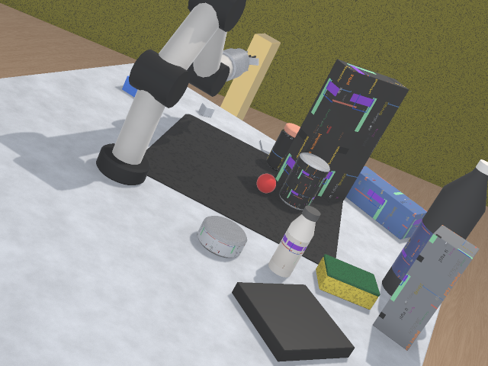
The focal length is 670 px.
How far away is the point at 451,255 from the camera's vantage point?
110.5 cm

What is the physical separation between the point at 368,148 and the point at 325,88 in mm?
201

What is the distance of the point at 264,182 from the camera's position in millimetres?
1453

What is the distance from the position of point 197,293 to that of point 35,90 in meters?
0.643

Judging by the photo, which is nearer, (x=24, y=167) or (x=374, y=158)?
(x=24, y=167)

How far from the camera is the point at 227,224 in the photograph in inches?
47.17

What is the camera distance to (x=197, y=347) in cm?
92.4

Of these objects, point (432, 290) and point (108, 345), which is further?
point (432, 290)

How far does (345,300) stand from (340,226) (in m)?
0.308

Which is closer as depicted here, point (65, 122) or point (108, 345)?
point (108, 345)

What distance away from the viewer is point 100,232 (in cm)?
106.1

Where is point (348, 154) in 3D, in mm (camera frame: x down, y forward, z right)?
(-67, 1570, 243)

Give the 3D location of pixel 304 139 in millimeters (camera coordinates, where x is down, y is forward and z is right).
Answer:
(-97, 1514, 136)

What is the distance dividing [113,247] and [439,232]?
0.536 m

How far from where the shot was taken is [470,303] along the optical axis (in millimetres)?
3563

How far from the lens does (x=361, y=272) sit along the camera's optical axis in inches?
49.78

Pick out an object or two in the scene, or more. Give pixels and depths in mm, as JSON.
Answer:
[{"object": "sponge", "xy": [347, 281], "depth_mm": 1208}, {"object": "can", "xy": [222, 236], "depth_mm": 1151}]

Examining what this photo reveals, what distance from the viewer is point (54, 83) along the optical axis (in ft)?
4.897
